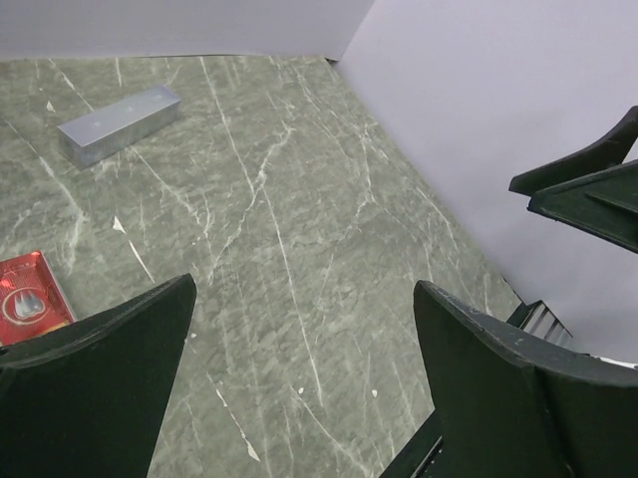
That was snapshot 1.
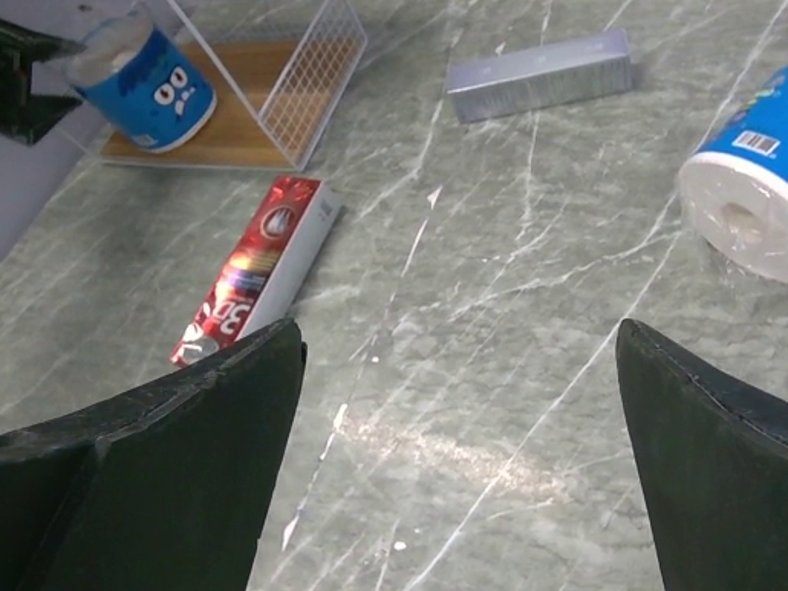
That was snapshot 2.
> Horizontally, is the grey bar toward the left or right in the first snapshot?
Left
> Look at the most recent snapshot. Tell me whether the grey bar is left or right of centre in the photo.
Right
